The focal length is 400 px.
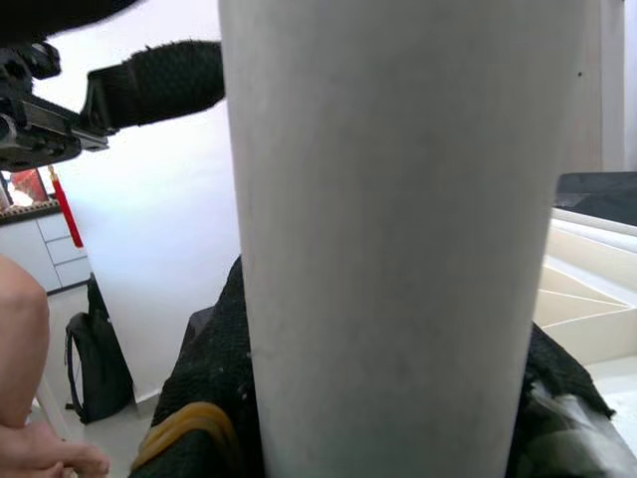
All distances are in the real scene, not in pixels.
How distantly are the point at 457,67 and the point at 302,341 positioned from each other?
3.9 centimetres

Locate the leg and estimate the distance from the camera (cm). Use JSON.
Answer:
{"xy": [399, 240], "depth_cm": 4.9}

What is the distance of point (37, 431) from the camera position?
83.7cm

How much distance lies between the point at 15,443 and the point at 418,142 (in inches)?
41.45

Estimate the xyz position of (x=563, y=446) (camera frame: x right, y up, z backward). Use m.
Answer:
(0.037, -0.032, -0.061)

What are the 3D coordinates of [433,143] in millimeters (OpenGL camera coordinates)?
(13, 10, -46)

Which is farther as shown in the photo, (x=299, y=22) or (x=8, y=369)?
(x=8, y=369)

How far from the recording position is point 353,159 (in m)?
0.05

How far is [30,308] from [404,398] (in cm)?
94.7

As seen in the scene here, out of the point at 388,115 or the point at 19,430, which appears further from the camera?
the point at 19,430

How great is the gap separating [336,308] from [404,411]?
18 millimetres

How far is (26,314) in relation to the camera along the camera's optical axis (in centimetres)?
78.8

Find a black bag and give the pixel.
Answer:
[96,369]

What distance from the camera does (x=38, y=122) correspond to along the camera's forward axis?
0.14m

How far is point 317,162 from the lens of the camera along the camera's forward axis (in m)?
0.05

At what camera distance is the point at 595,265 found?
35.0 cm

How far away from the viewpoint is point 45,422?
0.87m

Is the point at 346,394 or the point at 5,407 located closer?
the point at 346,394

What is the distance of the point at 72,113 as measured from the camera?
0.15 m
